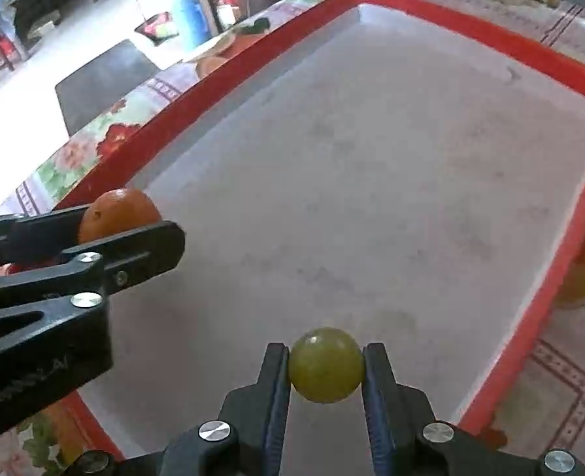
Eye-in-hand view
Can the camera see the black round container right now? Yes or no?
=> No
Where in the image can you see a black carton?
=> This image doesn't seem to have a black carton in it.
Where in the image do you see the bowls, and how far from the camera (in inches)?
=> I can't find the bowls in this picture.
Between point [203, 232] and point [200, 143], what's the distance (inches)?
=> 2.5 in
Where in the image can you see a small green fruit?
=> [327, 364]
